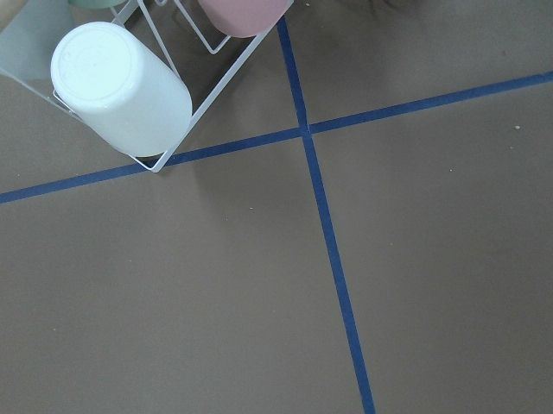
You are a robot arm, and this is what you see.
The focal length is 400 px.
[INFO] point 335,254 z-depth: 15.0 inches
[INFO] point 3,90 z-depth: 16.3 inches
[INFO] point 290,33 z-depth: 15.9 inches
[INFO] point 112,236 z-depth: 15.4 inches
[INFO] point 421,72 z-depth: 15.5 inches
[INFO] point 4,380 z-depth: 15.1 inches
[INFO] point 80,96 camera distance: 9.4 inches
